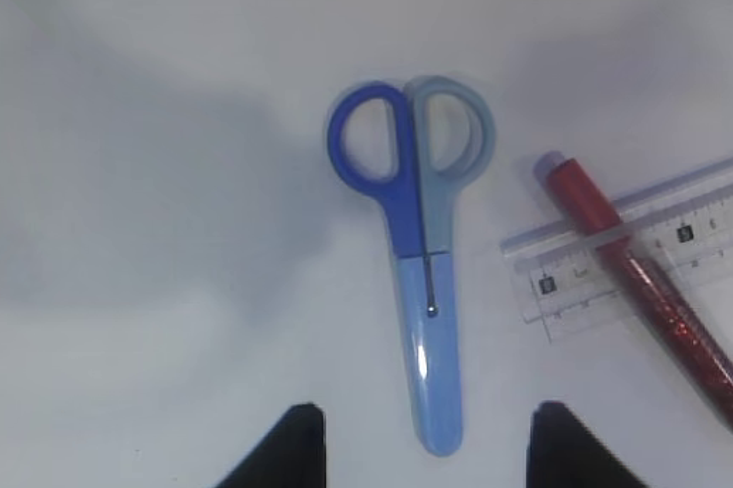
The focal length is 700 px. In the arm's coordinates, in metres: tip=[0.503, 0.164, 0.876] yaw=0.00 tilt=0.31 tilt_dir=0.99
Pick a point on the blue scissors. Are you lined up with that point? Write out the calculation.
Blue scissors: pixel (426, 256)
Going straight down, the gripper lands at: (366, 326)
Error right in the picture ≈ 0.018 m
Error up in the picture ≈ 0.023 m
Picture right, in the arm's axes = (cos(yaw), sin(yaw)) = (cos(0.00), sin(0.00)) = (1.000, 0.000)
Picture up, in the arm's axes = (-sin(yaw), cos(yaw)) = (0.000, 1.000)
Move = error right · picture right + error up · picture up = 0.018 · (1.000, 0.000) + 0.023 · (0.000, 1.000) = (0.018, 0.023) m
Target = tip + move = (0.503, 0.164) + (0.018, 0.023) = (0.521, 0.187) m
Distance to move = √(0.018² + 0.023²) = 0.029 m
Lined up (within 0.02 m)? 0.029 ≥ 0.02, so no
